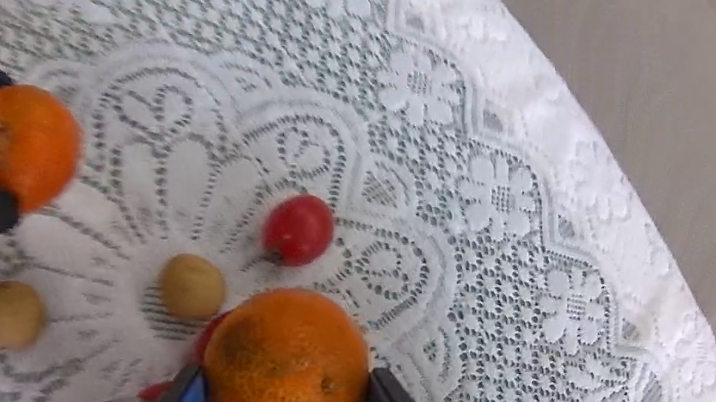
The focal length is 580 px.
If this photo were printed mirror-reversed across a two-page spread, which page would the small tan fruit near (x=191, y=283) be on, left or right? right
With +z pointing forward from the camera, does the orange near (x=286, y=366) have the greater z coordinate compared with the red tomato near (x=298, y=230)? no
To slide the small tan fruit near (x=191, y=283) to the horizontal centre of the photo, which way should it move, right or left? right
